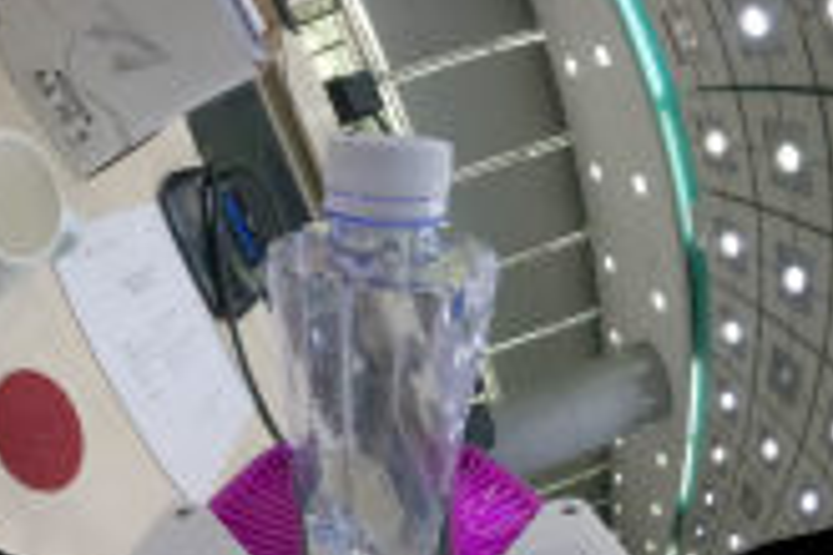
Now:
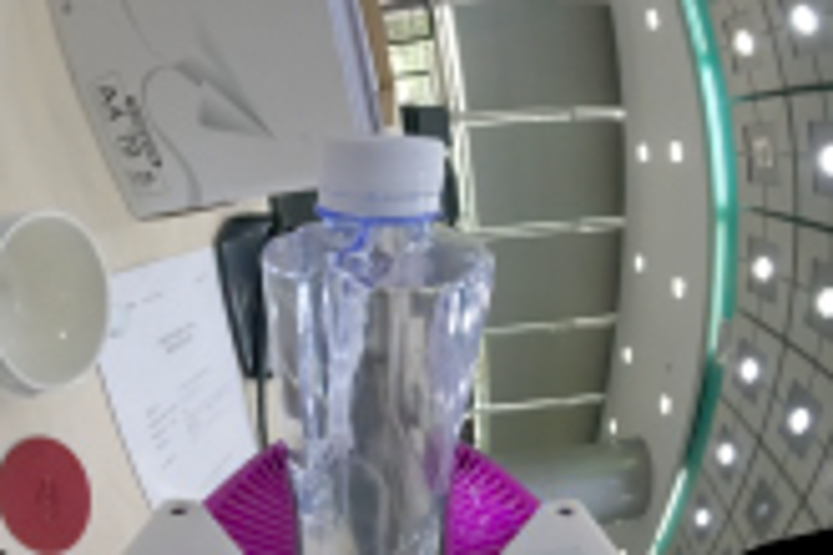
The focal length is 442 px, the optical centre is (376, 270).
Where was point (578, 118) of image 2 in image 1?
[500, 49]
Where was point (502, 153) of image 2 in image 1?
[435, 102]
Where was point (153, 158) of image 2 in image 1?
[85, 117]
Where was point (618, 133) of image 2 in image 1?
[543, 54]
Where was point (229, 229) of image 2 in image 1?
[170, 183]
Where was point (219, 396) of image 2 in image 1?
[192, 334]
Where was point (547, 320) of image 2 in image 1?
[522, 250]
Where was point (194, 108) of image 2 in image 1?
[108, 60]
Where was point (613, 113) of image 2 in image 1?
[533, 36]
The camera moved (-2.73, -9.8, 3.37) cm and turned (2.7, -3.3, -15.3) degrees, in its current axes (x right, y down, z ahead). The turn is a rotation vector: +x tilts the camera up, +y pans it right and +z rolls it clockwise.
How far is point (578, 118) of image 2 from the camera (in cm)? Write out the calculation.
In image 1: (500, 49)
Lens distortion: too large to triangulate
Depth ≈ 451.9 cm
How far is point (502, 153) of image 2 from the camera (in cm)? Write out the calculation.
In image 1: (435, 102)
Lens distortion: too large to triangulate
Depth ≈ 484.4 cm
